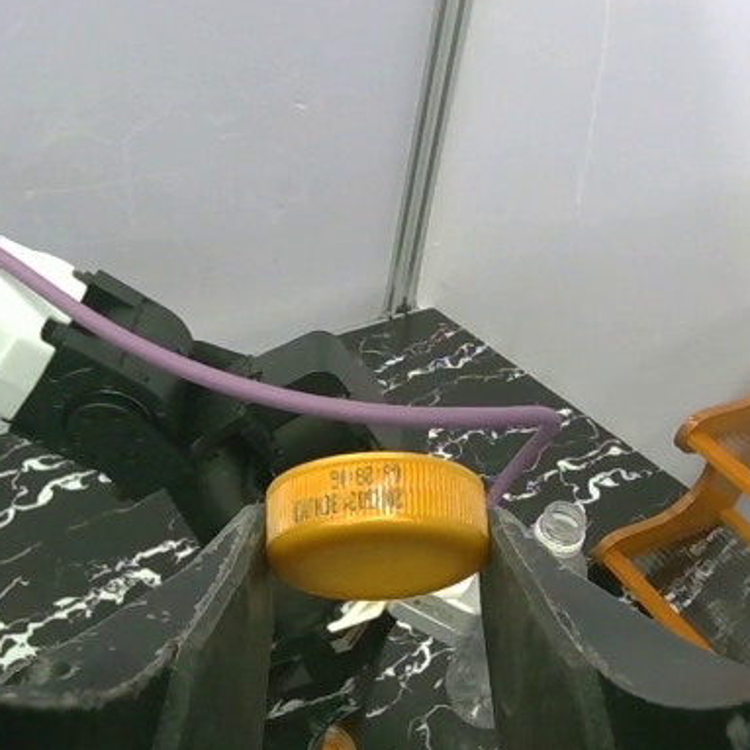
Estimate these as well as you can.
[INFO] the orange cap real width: 3.6 cm
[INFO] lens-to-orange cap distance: 11.9 cm
